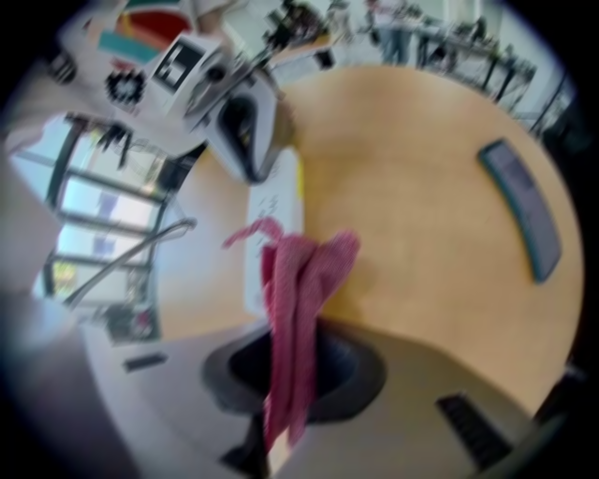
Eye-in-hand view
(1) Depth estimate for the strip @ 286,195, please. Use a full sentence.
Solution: The depth at the strip @ 286,195 is 13.9cm.
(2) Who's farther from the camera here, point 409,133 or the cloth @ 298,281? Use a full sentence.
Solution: Between the cloth @ 298,281 and point 409,133, the one that lies farther from the camera is point 409,133.
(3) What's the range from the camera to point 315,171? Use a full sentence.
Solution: Seen from the camera, point 315,171 lies at a depth of 16.4cm.
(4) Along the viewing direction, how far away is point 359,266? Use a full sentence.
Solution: Measured from the camera, point 359,266 is 12.9cm away.
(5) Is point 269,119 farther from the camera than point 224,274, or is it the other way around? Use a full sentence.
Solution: Of point 269,119 and point 224,274, the one with the larger depth is point 224,274.
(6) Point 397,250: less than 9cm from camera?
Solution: no
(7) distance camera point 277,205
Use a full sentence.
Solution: From the lens, point 277,205 is about 14.5cm away.
